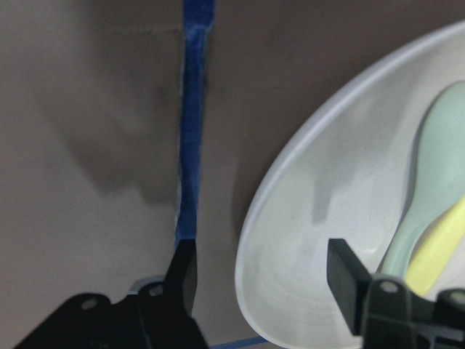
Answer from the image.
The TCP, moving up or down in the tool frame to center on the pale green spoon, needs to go 33 millimeters up.
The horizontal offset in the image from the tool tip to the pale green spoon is 86 millimeters right.
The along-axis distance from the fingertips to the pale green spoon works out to 14 millimeters.
